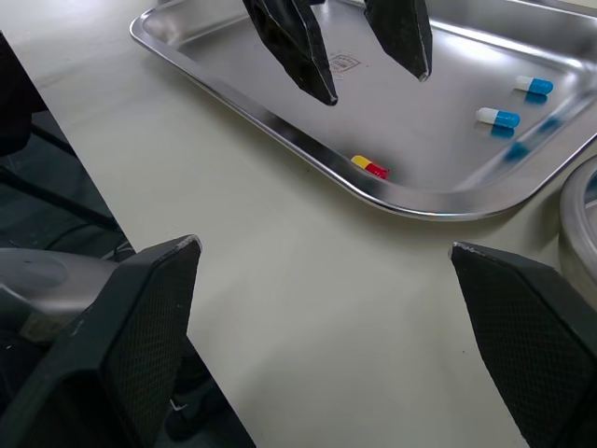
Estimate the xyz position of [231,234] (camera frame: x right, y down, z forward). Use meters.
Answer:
(-0.031, 0.004, 0.164)

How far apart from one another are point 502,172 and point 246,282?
128 millimetres

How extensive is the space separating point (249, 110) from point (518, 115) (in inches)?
5.49

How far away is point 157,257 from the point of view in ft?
0.251

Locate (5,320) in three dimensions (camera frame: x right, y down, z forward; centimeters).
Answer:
(-23.7, 7.5, 28.8)

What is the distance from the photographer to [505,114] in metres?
0.188

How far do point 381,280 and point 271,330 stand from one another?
4.6 cm

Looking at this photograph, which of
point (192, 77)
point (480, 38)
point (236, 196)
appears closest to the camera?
point (236, 196)

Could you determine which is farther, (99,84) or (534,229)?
(99,84)

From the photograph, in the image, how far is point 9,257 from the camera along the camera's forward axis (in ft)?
1.044

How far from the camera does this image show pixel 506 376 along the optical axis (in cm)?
7.6

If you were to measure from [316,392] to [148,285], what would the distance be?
7.5 cm

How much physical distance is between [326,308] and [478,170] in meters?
0.103

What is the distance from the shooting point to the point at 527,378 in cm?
6.9

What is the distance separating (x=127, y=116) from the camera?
24.0 cm

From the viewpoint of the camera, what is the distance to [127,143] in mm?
219

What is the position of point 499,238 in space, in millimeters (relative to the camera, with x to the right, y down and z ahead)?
(80, 5, 146)

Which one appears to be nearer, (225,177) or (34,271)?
(225,177)

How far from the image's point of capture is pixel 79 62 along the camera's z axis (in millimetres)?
303

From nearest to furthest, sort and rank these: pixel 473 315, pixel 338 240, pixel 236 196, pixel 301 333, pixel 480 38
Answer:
pixel 473 315, pixel 301 333, pixel 338 240, pixel 236 196, pixel 480 38

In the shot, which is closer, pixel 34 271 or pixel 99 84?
pixel 99 84

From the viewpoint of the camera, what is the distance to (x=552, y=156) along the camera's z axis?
0.457 ft

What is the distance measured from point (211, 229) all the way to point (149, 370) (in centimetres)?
10.6
